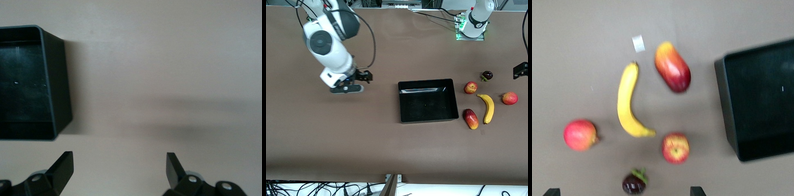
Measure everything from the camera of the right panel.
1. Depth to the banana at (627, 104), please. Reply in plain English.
The camera is 53.1 cm from the banana at (627, 104).
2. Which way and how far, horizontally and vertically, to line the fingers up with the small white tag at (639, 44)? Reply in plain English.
0.6 cm to the right and 18.8 cm up.
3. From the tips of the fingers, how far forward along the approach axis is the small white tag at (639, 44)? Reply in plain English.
The small white tag at (639, 44): 38.6 cm.
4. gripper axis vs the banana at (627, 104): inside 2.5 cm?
no
